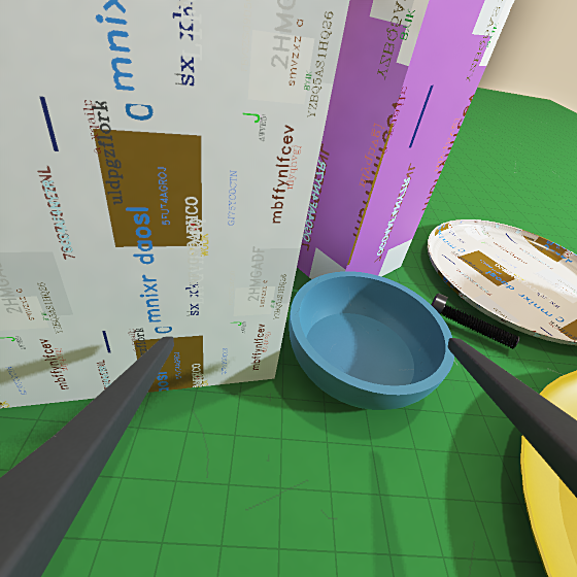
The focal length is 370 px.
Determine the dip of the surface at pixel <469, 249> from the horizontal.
around 0 degrees

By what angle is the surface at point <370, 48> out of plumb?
around 0 degrees

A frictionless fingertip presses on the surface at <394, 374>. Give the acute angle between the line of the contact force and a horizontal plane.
around 90 degrees

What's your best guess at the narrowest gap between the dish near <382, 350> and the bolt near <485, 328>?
around 2.0 centimetres

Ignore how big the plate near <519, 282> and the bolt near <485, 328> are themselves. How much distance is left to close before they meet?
around 0.8 centimetres

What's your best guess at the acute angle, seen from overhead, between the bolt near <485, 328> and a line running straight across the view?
around 31 degrees

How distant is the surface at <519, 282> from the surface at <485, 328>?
around 7.8 centimetres

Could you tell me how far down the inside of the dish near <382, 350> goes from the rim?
around 2.1 centimetres

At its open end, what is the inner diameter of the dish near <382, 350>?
around 6.8 centimetres

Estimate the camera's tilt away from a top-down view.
around 50 degrees

